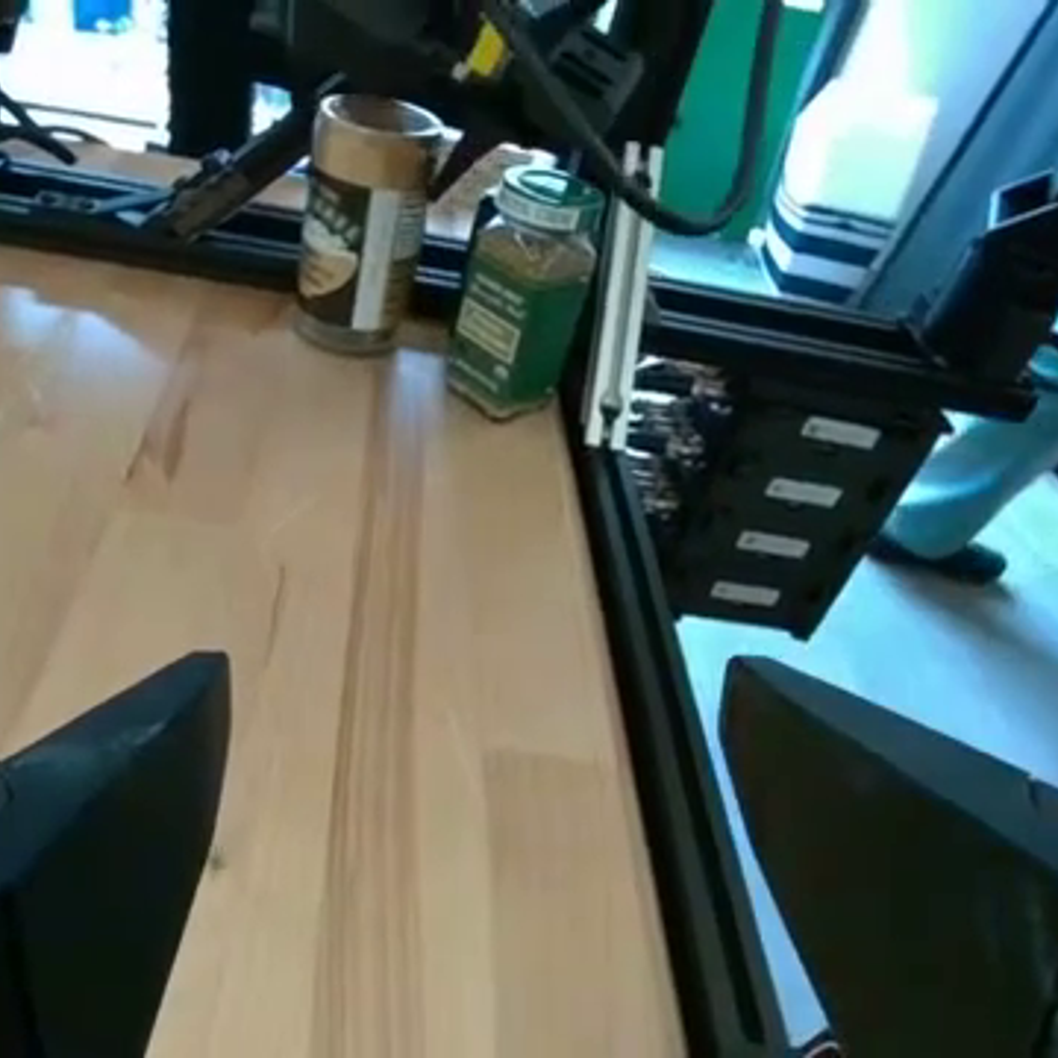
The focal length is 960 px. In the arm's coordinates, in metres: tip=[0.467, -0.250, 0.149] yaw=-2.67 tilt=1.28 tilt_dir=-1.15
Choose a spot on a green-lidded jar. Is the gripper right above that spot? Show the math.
Green-lidded jar: at (524, 283)
Spot straight below the gripper: below the image
Gap right in the image ≈ 0.061 m
Gap up in the image ≈ 0.326 m
Image right, in the arm's axes = (cos(yaw), sin(yaw)) = (cos(-2.67), sin(-2.67)) = (-0.891, -0.454)
Image up, in the arm's axes = (-sin(yaw), cos(yaw)) = (0.454, -0.891)
Move = gap right * image right + gap up * image up = 0.061 * (-0.891, -0.454) + 0.326 * (0.454, -0.891) = (0.094, -0.318) m
Target = tip + move = (0.467, -0.250) + (0.094, -0.318) = (0.561, -0.568) m
Distance to move = sqrt(0.094^2 + (-0.318)^2) = 0.332 m
Lined up (within 0.02 m)? 0.332 >= 0.02, so no
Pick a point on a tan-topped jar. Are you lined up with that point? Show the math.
Tan-topped jar: at (371, 218)
Spot straight below the gripper: below the image
Gap right in the image ≈ -0.009 m
Gap up in the image ≈ 0.357 m
Image right, in the arm's axes = (cos(yaw), sin(yaw)) = (cos(-2.67), sin(-2.67)) = (-0.891, -0.454)
Image up, in the arm's axes = (-sin(yaw), cos(yaw)) = (0.454, -0.891)
Move = gap right * image right + gap up * image up = -0.009 * (-0.891, -0.454) + 0.357 * (0.454, -0.891) = (0.170, -0.314) m
Target = tip + move = (0.467, -0.250) + (0.170, -0.314) = (0.637, -0.564) m
Distance to move = sqrt(0.170^2 + (-0.314)^2) = 0.357 m
Lined up (within 0.02 m)? 0.357 >= 0.02, so no
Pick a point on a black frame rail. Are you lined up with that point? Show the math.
Black frame rail: at (645, 592)
Spot straight below the gripper: below the image
Gap right in the image ≈ 0.117 m
Gap up in the image ≈ 0.212 m
Image right, in the arm's axes = (cos(yaw), sin(yaw)) = (cos(-2.67), sin(-2.67)) = (-0.891, -0.454)
Image up, in the arm's axes = (-sin(yaw), cos(yaw)) = (0.454, -0.891)
Move = gap right * image right + gap up * image up = 0.117 * (-0.891, -0.454) + 0.212 * (0.454, -0.891) = (-0.008, -0.242) m
Target = tip + move = (0.467, -0.250) + (-0.008, -0.242) = (0.459, -0.492) m
Distance to move = sqrt((-0.008)^2 + (-0.242)^2) = 0.242 m
Lined up (within 0.02 m)? 0.242 >= 0.02, so no
